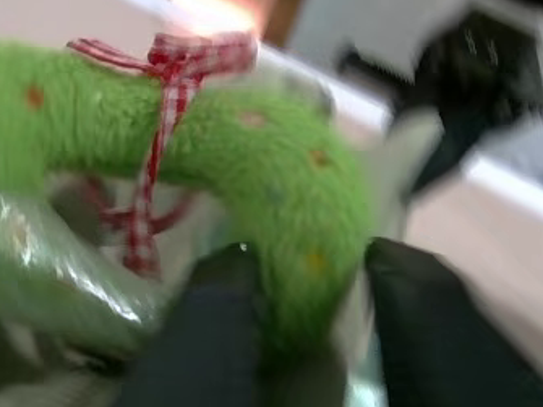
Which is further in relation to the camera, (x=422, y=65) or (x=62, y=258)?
(x=422, y=65)

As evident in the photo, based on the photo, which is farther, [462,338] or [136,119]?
[136,119]

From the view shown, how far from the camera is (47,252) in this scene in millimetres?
101

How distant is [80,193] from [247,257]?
0.043 metres

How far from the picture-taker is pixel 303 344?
9.8 centimetres

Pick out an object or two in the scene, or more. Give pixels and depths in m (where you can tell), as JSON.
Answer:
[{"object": "green plush keychain", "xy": [284, 187], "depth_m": 0.099}, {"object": "red-and-white cord", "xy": [171, 96]}]

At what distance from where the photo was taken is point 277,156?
101 mm

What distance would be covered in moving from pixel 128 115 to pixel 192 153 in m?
0.012

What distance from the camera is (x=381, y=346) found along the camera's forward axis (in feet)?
0.250

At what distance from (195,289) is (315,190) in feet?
0.094

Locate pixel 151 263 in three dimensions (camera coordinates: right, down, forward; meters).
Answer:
(-0.021, 0.011, 0.111)

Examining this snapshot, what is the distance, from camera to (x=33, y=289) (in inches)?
3.88

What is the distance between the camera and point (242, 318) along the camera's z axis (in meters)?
0.072

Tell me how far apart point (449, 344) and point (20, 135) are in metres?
0.072

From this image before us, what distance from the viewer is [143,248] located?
0.367ft

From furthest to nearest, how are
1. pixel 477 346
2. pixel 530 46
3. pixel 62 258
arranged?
1. pixel 530 46
2. pixel 62 258
3. pixel 477 346

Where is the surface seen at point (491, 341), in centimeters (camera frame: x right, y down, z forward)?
(2.4, 1.5, 7.0)

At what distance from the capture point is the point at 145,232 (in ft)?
0.368
